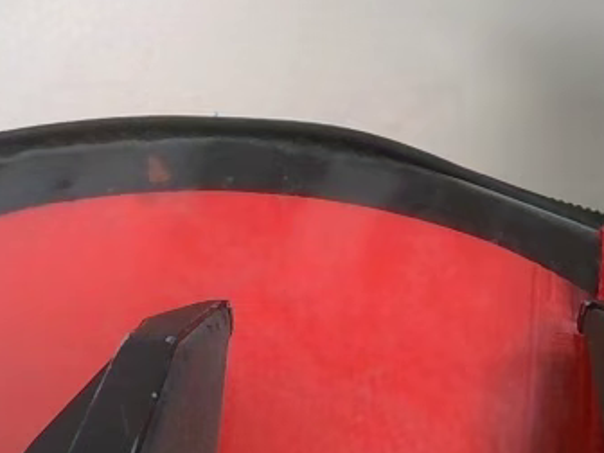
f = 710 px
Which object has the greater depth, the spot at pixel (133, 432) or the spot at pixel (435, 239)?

spot at pixel (435, 239)

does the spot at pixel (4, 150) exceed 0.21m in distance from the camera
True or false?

False

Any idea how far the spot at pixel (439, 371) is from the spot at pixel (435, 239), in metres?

0.028

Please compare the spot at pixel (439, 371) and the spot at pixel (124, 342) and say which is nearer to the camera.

spot at pixel (124, 342)

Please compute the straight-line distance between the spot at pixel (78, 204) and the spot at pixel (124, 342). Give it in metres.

0.071

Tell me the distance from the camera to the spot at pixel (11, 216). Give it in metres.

0.139

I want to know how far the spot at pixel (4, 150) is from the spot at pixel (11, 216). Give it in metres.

0.018

